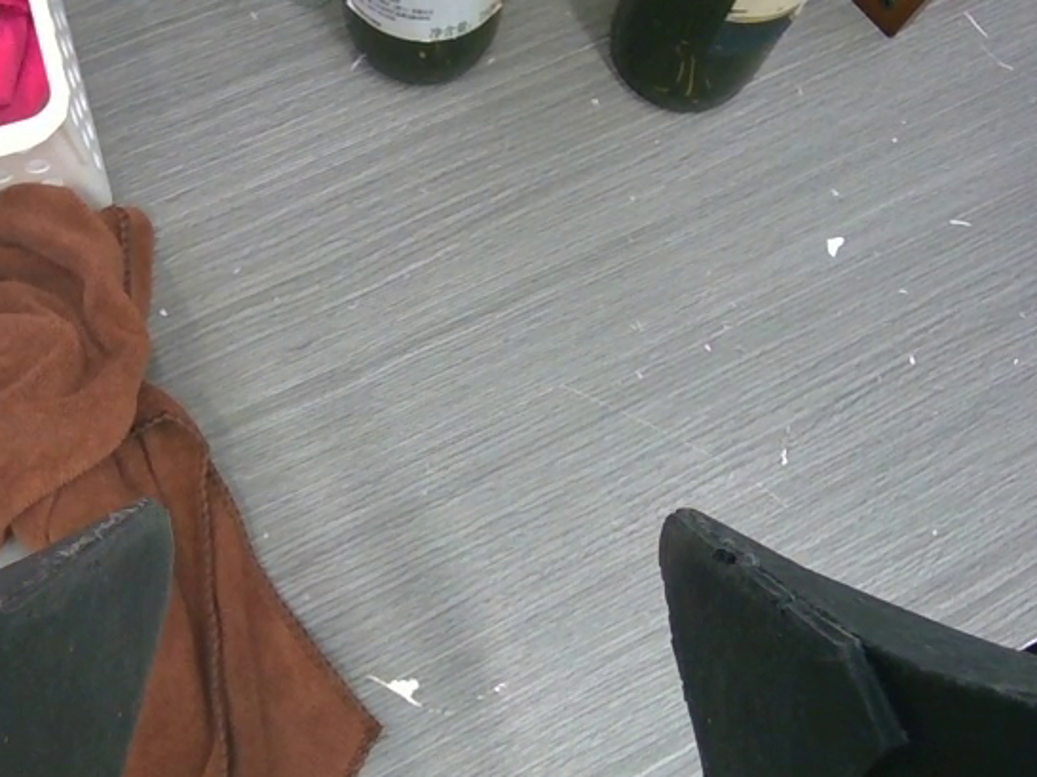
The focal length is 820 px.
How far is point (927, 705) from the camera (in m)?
0.067
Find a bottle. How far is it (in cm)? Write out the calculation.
Position in the image: (418, 0)
Opposite edges: (346, 20), (496, 20)
Size in the image = 496 − 346 = 150 px
Physical size ≈ 6.6 cm
Distance = focal length × physical size ÷ size in the image = 820 × 6.6 ÷ 150 = 36.1 cm
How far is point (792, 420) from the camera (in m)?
0.360
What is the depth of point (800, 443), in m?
0.358
